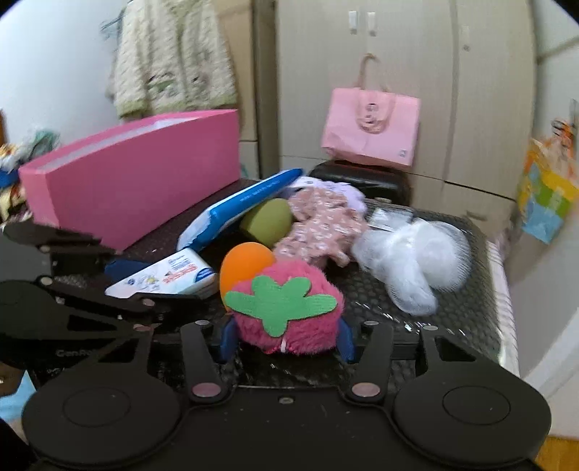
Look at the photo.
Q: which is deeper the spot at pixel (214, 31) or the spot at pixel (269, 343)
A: The spot at pixel (214, 31)
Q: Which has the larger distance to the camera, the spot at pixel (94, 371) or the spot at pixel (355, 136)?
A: The spot at pixel (355, 136)
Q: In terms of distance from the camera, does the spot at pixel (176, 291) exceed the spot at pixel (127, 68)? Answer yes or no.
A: No
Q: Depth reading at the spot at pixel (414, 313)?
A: ~15.6 centimeters
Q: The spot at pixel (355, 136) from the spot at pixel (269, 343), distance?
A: ~87.9 centimeters
